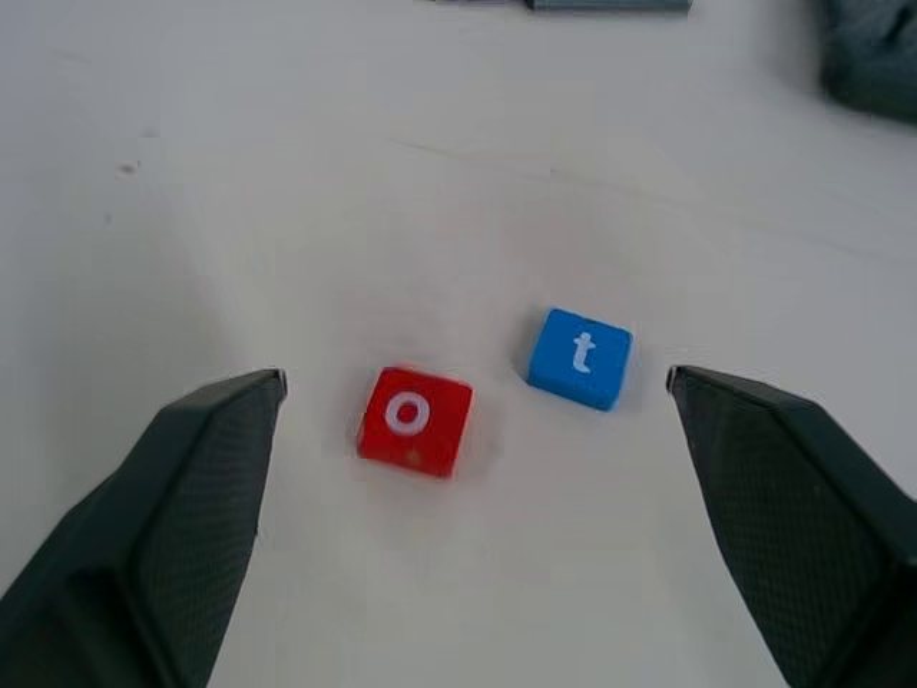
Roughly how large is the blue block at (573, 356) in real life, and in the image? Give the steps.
Real size ≈ 3.1 cm
Edge pixels: (536, 344), (623, 373)
Size in pixels = √((623 − 536)² + (373 − 344)²) = 92 px
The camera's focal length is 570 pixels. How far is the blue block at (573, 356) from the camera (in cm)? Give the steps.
Distance from the camera = focal length × real size ÷ size in pixels = 570 × 3.1 ÷ 92 = 19.2 cm
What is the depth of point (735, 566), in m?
0.081
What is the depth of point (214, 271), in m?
0.233
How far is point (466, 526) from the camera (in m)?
0.174
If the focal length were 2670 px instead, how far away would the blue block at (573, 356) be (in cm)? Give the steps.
Distance from the camera = focal length × real size ÷ size in pixels = 2670 × 3.1 ÷ 92 = 90.0 cm
